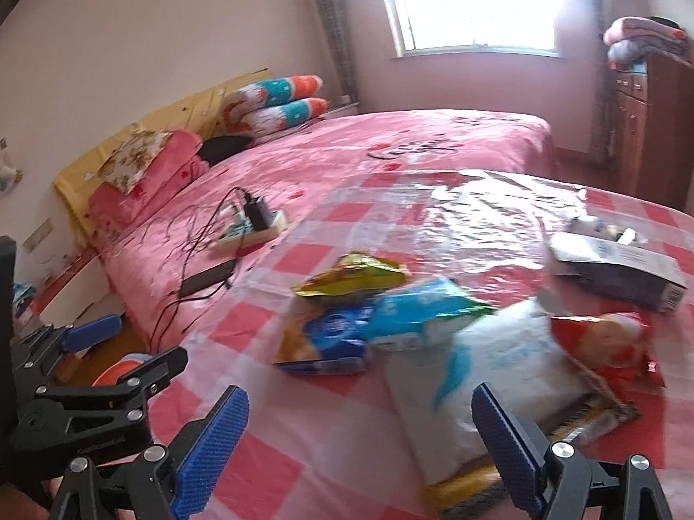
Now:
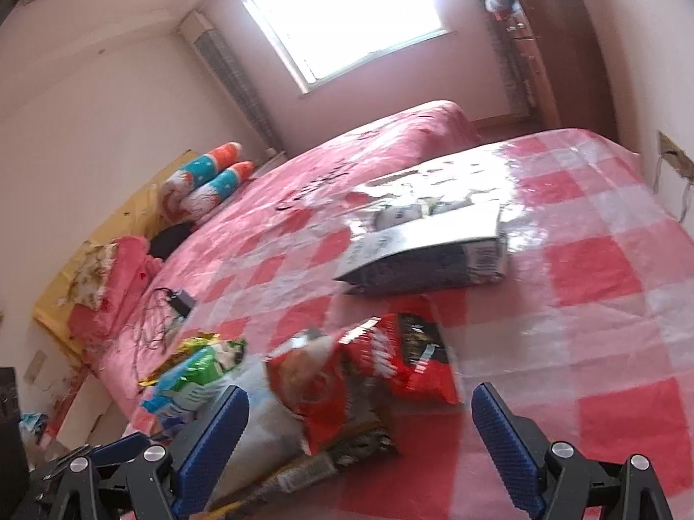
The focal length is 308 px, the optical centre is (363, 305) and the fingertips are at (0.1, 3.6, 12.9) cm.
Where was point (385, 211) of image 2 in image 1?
[583, 220]
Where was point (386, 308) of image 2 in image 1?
[598, 303]
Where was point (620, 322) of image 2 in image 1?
out of view
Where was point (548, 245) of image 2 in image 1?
[691, 303]
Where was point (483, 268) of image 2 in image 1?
[670, 303]
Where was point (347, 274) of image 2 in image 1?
[580, 262]
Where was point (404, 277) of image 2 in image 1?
[622, 286]
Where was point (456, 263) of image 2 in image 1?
[656, 292]
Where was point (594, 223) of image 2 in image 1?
out of view
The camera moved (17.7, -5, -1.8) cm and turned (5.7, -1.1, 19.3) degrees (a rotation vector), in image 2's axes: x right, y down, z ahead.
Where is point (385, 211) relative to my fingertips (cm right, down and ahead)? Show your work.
In image 1: (583, 220)
Lens distortion: too large to triangulate
Estimated depth ~ 27.6 cm
Right of the camera ~ 2.0 cm
Down from the camera ~ -8.7 cm
Offset = (right, down, depth) - fingertips = (2.0, -8.7, 27.6) - (0.1, 3.6, 12.9) = (1.9, -12.3, 14.7) cm
If I closed now, would that point be between the fingertips? no
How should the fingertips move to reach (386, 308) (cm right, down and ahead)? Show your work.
In image 1: (598, 303)
Lens distortion: too large to triangulate
Estimated depth ~ 21.8 cm
Right of the camera = (x - centre x) * depth / focal length = (386 - 363) * 21.8 / 308 = 1.6 cm
Down from the camera = (y - centre y) * depth / focal length = (308 - 305) * 21.8 / 308 = 0.2 cm
Offset = (right, down, depth) - fingertips = (1.6, 0.2, 21.8) - (0.1, 3.6, 12.9) = (1.5, -3.4, 8.9) cm
If I closed now, would that point be between the fingertips? no
